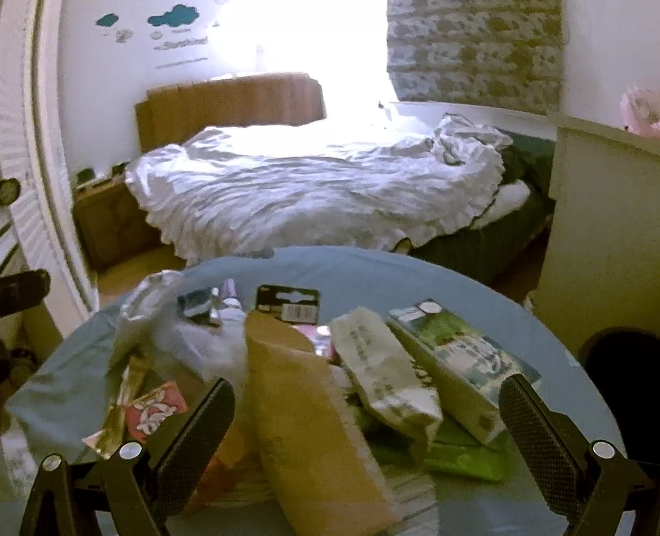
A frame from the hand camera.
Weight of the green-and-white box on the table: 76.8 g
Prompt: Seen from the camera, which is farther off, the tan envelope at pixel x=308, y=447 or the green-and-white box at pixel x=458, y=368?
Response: The green-and-white box.

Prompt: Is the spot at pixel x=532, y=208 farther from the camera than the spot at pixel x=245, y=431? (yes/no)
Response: Yes.

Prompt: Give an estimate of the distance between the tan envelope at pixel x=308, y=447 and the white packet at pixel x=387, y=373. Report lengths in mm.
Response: Approximately 74 mm.

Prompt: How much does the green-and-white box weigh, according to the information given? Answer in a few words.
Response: 76.8 g

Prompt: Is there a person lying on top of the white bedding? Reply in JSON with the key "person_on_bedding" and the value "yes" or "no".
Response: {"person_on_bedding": "no"}

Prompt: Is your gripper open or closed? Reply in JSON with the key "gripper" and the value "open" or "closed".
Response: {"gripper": "open"}

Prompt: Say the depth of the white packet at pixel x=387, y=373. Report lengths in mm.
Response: Approximately 192 mm.

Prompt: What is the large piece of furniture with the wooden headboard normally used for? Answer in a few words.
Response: Sleeping on

